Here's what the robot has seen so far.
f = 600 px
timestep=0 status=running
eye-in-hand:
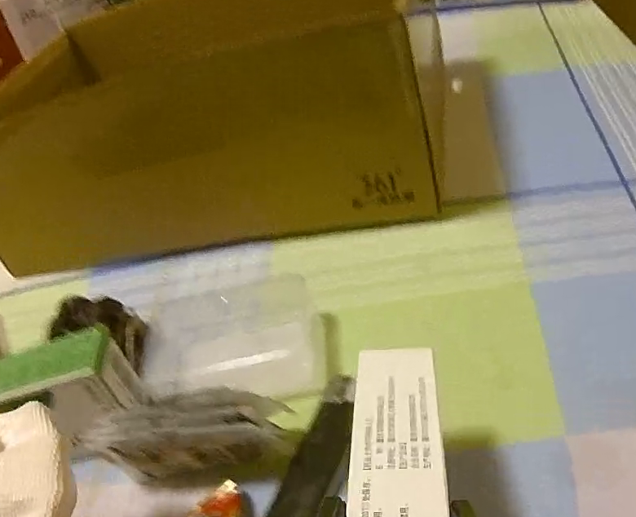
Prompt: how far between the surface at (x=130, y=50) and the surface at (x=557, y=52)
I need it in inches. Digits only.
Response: 15.1

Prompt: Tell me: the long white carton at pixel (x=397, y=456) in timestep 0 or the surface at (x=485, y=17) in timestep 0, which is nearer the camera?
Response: long white carton at pixel (x=397, y=456) in timestep 0

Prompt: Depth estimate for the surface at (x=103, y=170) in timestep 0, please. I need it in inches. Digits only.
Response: 14.3

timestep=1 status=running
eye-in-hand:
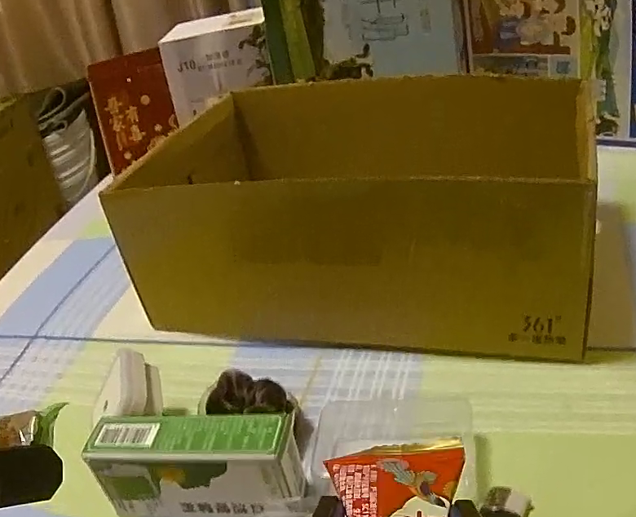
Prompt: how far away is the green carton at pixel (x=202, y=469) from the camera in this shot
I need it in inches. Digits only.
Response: 11.4

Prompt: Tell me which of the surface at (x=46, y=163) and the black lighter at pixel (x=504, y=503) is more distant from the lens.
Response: surface at (x=46, y=163)

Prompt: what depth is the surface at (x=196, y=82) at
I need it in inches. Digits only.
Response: 27.4

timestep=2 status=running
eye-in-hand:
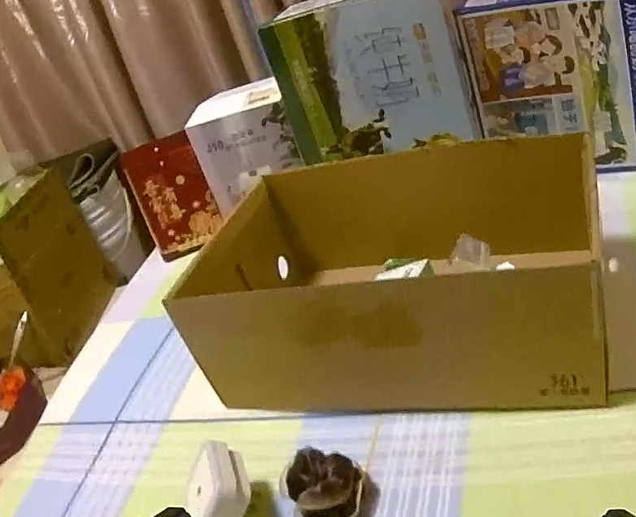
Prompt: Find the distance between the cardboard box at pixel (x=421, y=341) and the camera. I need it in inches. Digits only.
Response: 16.5

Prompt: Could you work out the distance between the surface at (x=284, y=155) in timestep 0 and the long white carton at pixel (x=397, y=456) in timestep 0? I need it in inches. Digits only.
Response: 9.2

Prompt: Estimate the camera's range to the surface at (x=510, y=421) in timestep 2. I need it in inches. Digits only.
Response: 16.7

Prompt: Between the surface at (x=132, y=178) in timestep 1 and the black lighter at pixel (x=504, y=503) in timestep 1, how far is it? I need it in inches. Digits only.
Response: 13.7

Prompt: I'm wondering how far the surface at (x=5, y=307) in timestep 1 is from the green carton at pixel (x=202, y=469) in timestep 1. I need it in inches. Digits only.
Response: 16.3

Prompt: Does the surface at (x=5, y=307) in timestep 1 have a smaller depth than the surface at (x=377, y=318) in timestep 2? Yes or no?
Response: no

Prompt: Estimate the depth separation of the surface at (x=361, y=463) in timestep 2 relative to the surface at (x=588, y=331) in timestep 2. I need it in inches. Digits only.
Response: 2.9

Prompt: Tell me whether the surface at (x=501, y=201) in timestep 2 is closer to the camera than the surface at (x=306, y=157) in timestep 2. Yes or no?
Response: yes

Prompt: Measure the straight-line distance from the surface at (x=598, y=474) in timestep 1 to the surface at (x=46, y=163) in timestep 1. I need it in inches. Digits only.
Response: 61.1

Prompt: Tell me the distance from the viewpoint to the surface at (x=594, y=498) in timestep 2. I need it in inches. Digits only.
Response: 13.4

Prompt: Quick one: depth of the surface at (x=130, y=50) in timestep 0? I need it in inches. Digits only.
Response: 20.9

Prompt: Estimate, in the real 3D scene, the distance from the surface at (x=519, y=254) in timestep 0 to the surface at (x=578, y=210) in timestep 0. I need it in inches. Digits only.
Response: 2.0

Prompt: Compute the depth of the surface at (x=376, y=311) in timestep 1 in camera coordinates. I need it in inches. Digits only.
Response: 15.6

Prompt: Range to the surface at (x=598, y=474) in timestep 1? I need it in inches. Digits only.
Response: 11.4

